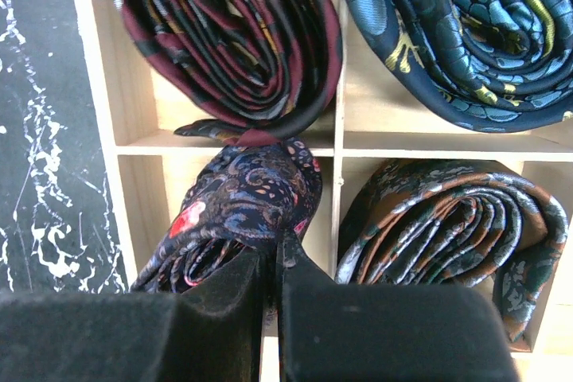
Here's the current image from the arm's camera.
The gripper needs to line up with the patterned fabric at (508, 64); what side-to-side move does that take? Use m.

right 0.097

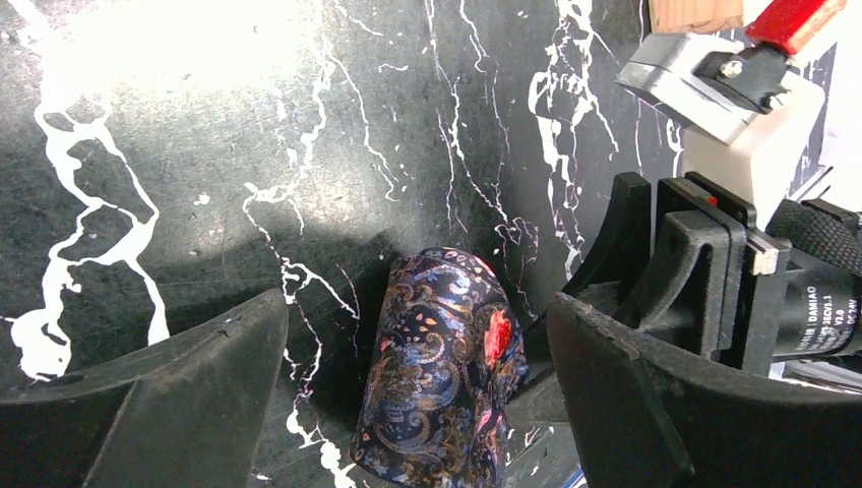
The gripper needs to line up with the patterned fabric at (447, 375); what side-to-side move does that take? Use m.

right 0.010

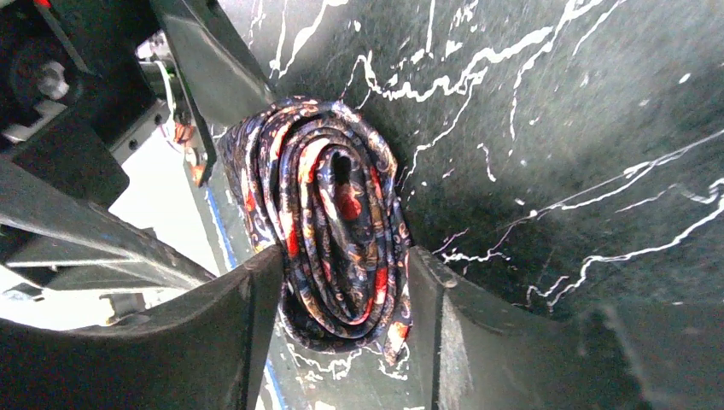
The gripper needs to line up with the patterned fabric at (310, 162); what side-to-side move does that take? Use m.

left 0.013

